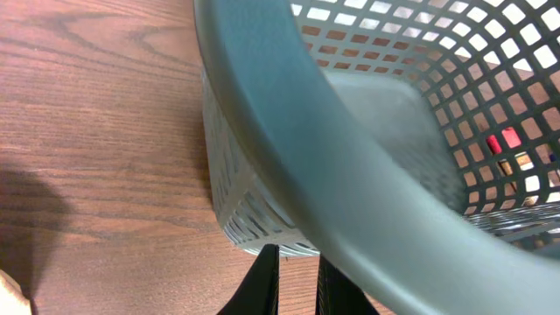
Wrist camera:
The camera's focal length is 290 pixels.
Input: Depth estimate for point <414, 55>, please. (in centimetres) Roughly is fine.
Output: approximately 42 centimetres
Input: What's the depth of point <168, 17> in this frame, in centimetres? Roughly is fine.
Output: approximately 39 centimetres
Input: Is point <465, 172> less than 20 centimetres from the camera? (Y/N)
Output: N
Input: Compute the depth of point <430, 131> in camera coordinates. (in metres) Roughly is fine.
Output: approximately 0.43 metres
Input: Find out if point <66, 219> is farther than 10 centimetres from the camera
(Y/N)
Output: Y
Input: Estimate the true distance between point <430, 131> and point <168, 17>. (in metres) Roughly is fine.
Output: approximately 0.41 metres
